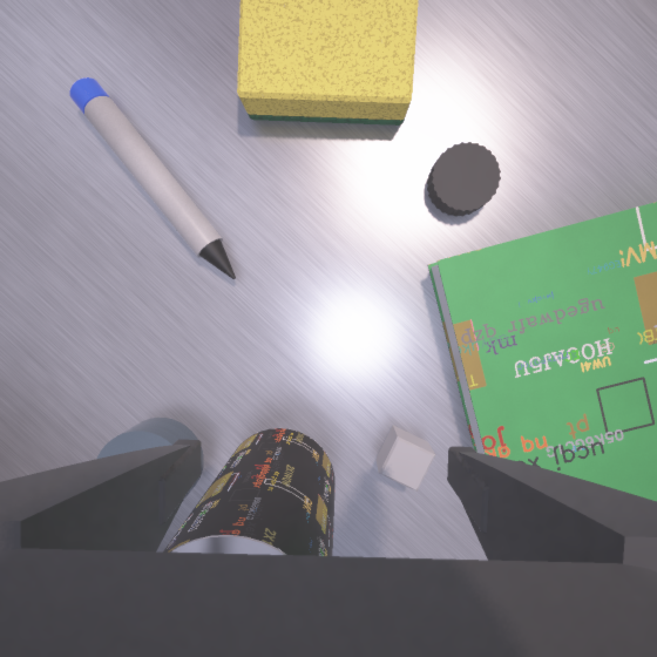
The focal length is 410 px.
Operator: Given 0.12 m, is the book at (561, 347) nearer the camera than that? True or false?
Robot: false
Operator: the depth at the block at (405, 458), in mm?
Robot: The depth is 225 mm.
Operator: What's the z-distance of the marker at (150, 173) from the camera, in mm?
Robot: Depth: 225 mm.
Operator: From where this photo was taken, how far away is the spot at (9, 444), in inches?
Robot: Roughly 10.1 in from the viewpoint.
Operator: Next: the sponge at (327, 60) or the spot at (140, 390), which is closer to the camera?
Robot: The sponge at (327, 60) is closest.
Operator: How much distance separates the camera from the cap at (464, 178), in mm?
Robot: Maybe 222 mm.
